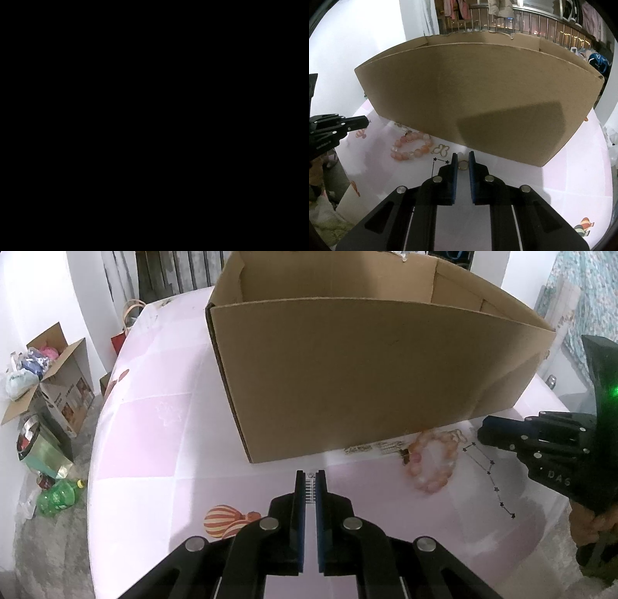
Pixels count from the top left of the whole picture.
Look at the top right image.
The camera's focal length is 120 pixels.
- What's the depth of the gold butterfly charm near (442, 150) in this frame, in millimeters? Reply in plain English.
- Roughly 139 mm from the viewpoint.
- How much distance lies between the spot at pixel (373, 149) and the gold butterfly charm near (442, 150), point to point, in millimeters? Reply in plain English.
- It comes to 117 mm.
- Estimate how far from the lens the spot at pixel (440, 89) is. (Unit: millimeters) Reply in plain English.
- The depth is 84 mm.
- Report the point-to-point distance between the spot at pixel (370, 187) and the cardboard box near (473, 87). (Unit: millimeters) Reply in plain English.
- About 168 mm.
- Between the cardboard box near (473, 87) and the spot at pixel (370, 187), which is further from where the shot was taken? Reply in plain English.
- The more distant is the spot at pixel (370, 187).
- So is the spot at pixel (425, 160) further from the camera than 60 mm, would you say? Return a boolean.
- True
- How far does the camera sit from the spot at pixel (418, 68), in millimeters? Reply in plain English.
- It's roughly 74 mm from the lens.
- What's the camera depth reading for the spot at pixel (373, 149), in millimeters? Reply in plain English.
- Maybe 147 mm.
